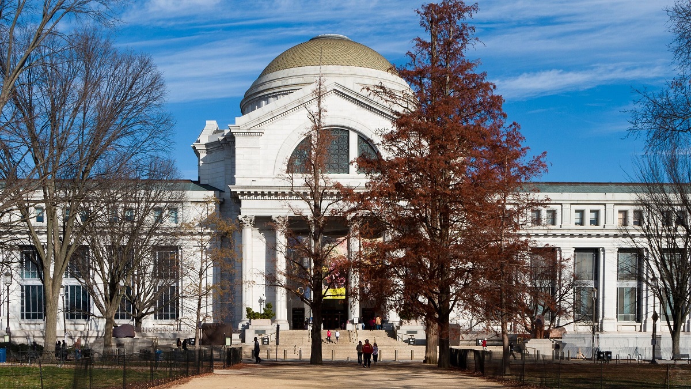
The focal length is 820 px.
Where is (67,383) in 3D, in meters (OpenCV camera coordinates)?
(-8.80, 5.98, 25.94)

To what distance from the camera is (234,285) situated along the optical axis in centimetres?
6850

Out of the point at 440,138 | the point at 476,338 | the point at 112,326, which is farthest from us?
the point at 476,338

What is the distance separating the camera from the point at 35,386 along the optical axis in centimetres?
2531

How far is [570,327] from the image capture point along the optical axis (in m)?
78.8

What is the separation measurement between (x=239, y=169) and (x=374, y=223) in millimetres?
33729

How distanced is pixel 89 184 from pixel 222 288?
30.4 metres

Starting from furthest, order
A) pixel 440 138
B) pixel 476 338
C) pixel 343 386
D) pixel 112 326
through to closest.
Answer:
pixel 476 338, pixel 112 326, pixel 440 138, pixel 343 386

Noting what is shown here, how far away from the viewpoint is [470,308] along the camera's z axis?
38219mm

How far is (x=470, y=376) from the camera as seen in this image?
3494cm

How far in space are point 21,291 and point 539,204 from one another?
5323cm

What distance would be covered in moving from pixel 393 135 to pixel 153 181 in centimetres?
2253

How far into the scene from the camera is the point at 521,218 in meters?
59.1

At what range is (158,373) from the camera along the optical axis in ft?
103

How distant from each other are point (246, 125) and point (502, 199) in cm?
3719

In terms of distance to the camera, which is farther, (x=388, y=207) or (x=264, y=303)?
(x=264, y=303)

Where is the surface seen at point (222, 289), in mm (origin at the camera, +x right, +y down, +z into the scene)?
(-10783, 8283, 71812)

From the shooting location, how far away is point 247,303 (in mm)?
69938

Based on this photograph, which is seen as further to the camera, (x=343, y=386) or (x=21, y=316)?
(x=21, y=316)

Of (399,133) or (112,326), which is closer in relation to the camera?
(399,133)

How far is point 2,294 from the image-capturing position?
221 feet

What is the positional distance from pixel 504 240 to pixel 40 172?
2147cm

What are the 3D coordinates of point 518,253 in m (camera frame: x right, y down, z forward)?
(8.32, 2.82, 39.34)
